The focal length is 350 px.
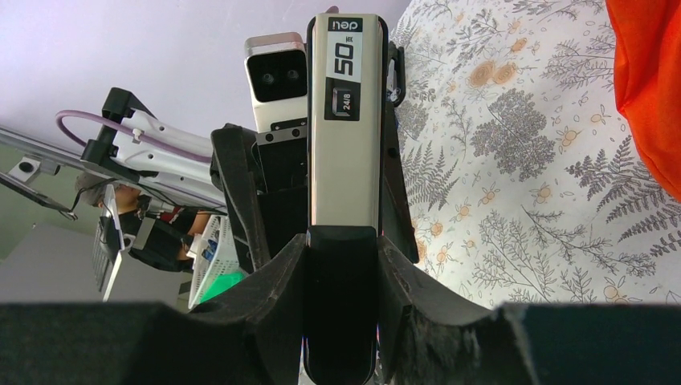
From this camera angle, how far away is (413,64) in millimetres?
635

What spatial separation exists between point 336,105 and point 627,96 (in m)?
0.283

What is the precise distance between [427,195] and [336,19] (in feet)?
1.223

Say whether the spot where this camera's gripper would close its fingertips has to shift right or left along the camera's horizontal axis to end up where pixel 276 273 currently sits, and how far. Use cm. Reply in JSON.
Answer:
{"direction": "left", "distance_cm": 1.8}

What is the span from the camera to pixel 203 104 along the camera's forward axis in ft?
2.726

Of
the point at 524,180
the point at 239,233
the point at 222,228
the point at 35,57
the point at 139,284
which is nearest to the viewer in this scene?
the point at 239,233

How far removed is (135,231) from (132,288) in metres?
1.705

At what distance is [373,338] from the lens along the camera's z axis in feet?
0.418

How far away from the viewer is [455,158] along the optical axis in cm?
45.2

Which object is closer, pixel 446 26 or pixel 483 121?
pixel 483 121

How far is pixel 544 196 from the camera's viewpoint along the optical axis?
1.081 ft

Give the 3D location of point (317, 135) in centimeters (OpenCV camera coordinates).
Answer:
(-0.9, -2.2, 12.4)

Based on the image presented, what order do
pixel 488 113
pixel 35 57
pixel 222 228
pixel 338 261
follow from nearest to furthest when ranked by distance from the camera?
1. pixel 338 261
2. pixel 488 113
3. pixel 35 57
4. pixel 222 228

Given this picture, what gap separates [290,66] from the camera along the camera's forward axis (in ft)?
0.810

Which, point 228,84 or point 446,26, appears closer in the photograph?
point 446,26

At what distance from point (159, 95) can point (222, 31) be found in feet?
0.691

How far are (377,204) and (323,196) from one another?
0.020 metres

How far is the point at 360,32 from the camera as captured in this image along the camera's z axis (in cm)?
12.4

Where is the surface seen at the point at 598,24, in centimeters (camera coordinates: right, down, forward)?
(25.8, -17.5, 34.8)

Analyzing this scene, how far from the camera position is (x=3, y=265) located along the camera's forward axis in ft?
6.846

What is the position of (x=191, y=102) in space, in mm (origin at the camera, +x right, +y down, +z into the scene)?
(-362, -224, 822)

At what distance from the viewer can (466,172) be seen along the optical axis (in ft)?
1.400

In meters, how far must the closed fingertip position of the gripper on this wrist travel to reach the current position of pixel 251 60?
0.153

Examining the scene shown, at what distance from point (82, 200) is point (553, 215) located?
108.4cm

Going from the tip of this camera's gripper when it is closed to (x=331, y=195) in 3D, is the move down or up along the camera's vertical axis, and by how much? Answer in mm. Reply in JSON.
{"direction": "up", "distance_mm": 19}

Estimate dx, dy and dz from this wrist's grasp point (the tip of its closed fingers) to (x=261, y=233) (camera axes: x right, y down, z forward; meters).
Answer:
(-0.047, 0.003, 0.051)

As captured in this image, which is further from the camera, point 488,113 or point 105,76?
point 105,76
